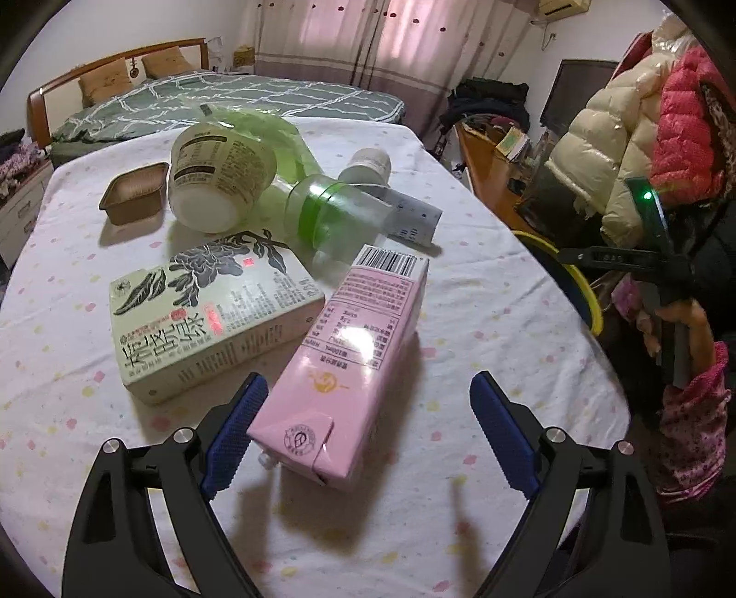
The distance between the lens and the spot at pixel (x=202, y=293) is 13 centimetres.
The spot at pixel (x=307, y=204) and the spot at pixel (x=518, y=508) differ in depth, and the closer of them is the spot at pixel (x=518, y=508).
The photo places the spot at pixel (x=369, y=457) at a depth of 13 centimetres.
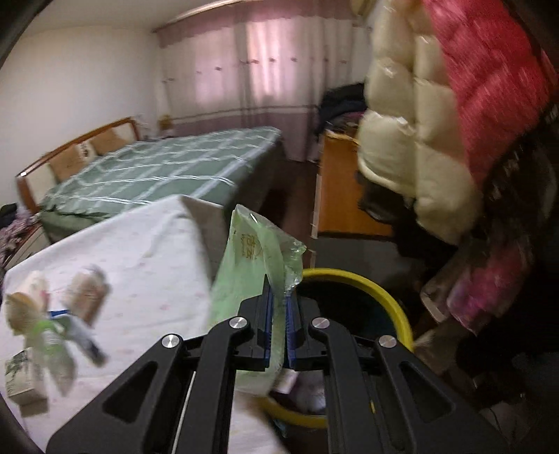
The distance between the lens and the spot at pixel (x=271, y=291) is 10 centimetres.
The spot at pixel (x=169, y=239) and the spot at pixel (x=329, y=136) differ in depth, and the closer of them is the spot at pixel (x=169, y=239).
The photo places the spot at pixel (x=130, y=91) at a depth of 209 centimetres.
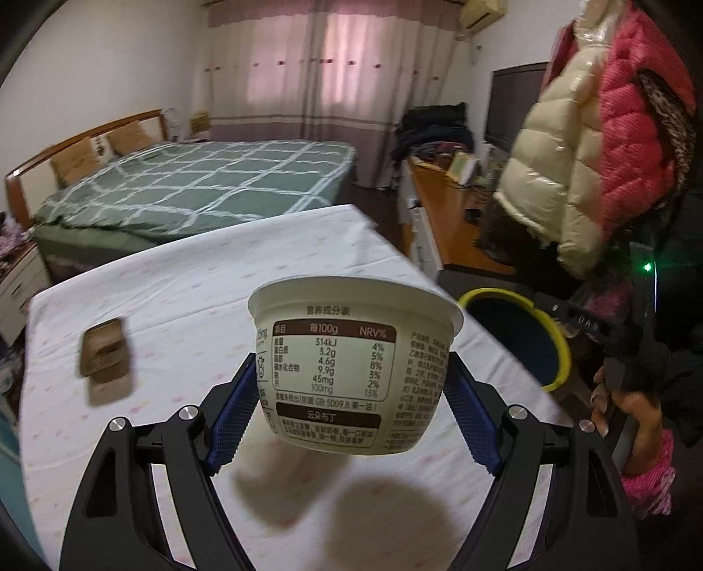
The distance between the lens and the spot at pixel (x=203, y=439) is 6 centimetres.
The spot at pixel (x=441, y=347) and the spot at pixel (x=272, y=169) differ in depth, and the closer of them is the spot at pixel (x=441, y=347).
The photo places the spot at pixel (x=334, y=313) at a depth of 8 centimetres.
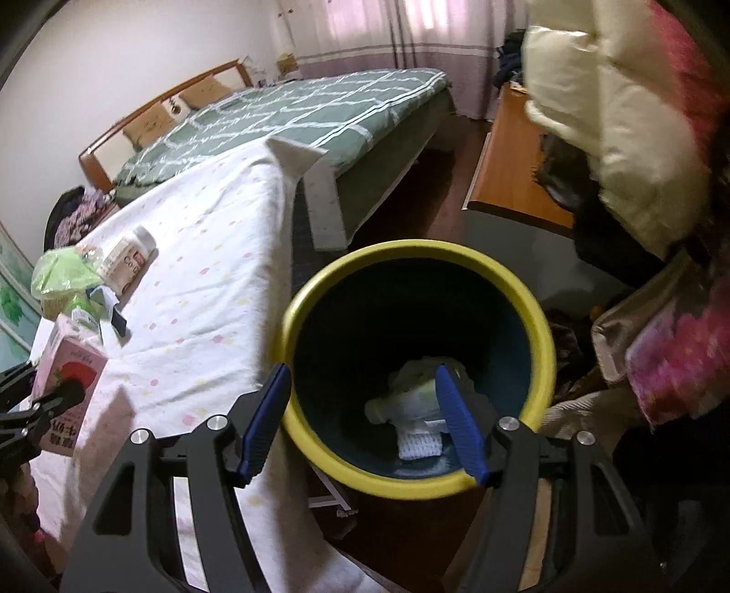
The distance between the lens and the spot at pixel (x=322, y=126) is 90 centimetres.
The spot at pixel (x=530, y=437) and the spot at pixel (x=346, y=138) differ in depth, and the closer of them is the spot at pixel (x=530, y=437).
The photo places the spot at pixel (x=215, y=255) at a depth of 25 centimetres.
